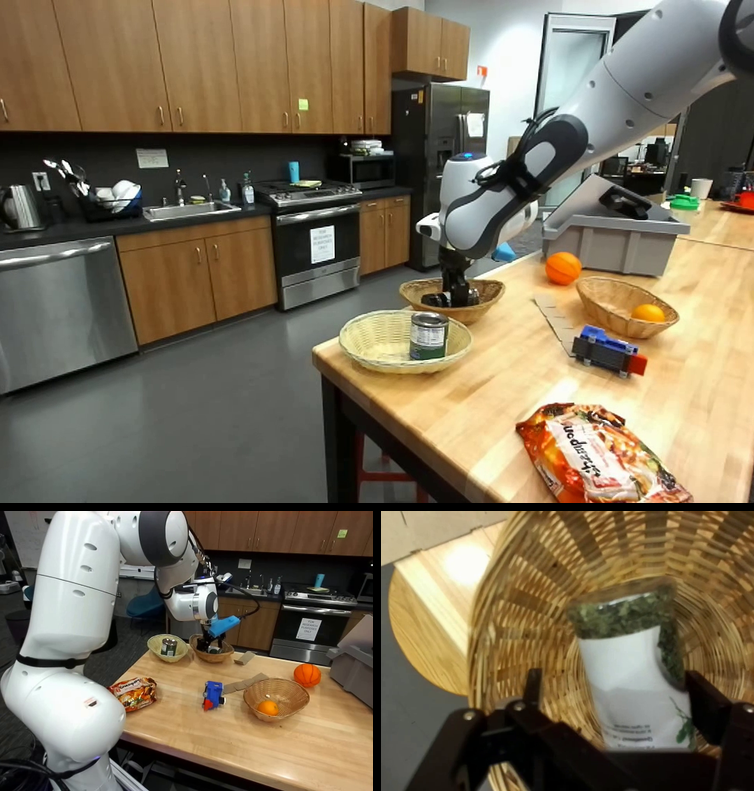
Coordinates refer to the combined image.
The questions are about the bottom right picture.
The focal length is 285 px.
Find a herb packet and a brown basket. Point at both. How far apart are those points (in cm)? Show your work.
Herb packet: pixel (629, 662), depth ≈ 12.3 cm
Brown basket: pixel (528, 608), depth ≈ 14.2 cm
Gap across the image ≈ 5.3 cm
Depth gap = 14.2 - 12.3 = 1.9 cm
Straight-line distance = sqrt(gap across the image^2 + depth gap^2) = sqrt(5.3^2 + 1.9^2) = 5.6 cm
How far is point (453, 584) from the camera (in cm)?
19.1
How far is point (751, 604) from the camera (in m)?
0.147
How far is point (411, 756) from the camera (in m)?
1.629
